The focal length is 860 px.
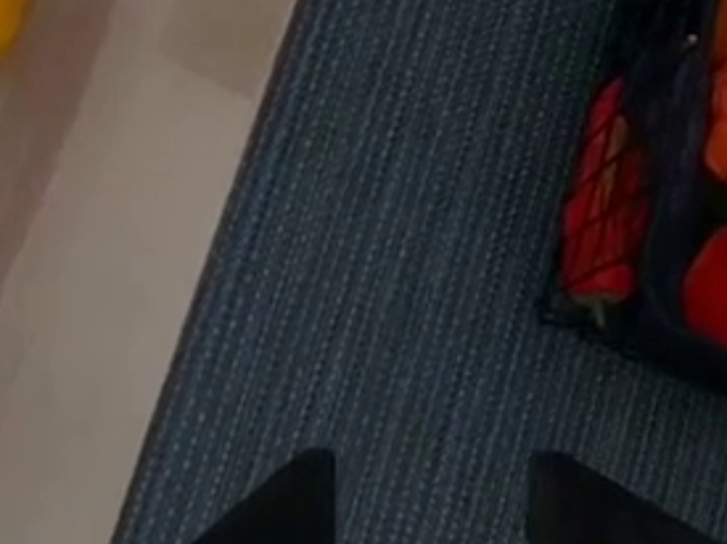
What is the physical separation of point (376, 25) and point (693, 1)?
0.143 meters

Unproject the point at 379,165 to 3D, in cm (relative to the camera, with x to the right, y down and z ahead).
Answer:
(0.7, -4.9, 40.6)

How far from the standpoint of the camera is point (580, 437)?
423mm

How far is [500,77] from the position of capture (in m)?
0.436

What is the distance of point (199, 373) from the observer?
363mm

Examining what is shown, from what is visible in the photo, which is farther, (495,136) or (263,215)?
(495,136)

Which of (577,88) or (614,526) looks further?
(577,88)

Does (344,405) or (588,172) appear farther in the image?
(588,172)

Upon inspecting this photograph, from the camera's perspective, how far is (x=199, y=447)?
0.359m

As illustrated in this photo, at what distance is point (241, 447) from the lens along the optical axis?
36.5cm

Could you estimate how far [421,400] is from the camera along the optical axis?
15.62 inches

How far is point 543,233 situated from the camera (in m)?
0.432

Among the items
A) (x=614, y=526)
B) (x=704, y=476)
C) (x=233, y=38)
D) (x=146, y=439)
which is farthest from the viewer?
(x=704, y=476)

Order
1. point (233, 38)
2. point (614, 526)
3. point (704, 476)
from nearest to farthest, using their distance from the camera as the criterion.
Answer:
point (614, 526), point (233, 38), point (704, 476)

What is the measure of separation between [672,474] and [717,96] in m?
0.199

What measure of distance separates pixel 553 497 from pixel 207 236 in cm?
29.6

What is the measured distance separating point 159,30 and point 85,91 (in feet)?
0.141

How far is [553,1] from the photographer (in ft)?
1.485

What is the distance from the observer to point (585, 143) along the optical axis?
0.438m

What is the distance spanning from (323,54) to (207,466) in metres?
0.194

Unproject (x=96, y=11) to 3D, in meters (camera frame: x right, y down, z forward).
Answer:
(-0.113, -0.109, 0.371)

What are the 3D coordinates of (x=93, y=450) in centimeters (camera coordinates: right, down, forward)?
(-11.0, 7.3, 34.4)

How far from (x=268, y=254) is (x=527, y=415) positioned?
0.149m
